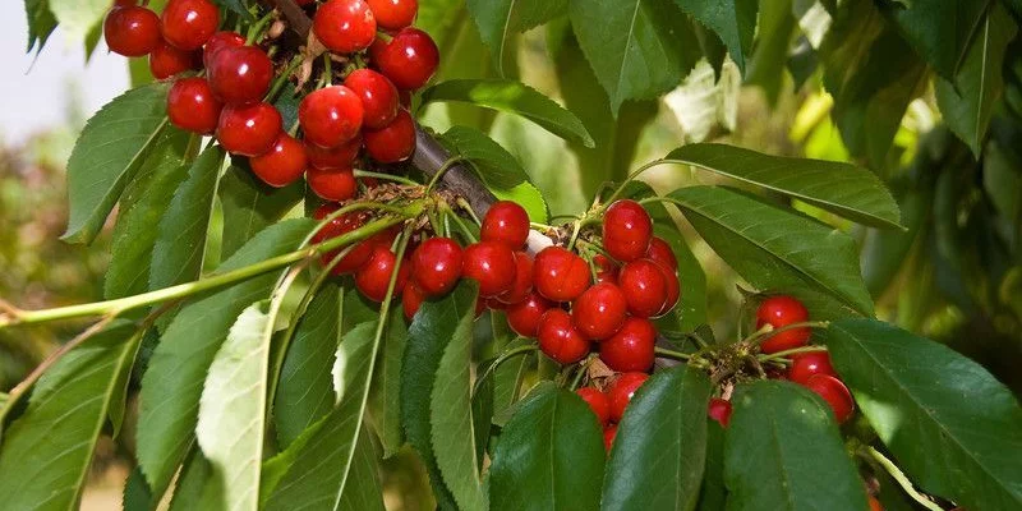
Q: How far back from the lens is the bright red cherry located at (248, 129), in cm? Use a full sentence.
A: Measured from the camera, the bright red cherry located at (248, 129) is 58.4 cm away.
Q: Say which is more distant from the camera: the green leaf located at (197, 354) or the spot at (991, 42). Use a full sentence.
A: Comparing the spot at (991, 42) and the green leaf located at (197, 354), the more distant object is the spot at (991, 42).
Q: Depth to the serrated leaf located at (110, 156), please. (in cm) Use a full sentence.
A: The distance from the camera to the serrated leaf located at (110, 156) is 61.5 cm.
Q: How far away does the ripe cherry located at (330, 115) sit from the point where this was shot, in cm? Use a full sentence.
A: The ripe cherry located at (330, 115) lies at roughly 57.1 cm from the camera.
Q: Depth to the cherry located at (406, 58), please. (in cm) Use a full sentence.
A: The depth of the cherry located at (406, 58) is 60.1 cm.
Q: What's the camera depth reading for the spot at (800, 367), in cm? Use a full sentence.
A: The range from the camera to the spot at (800, 367) is 58.8 cm.
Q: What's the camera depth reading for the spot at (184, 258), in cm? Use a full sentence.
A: From the look of it, the spot at (184, 258) is 60.7 cm from the camera.
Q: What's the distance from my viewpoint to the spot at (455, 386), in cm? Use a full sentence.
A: The range from the camera to the spot at (455, 386) is 55.7 cm.
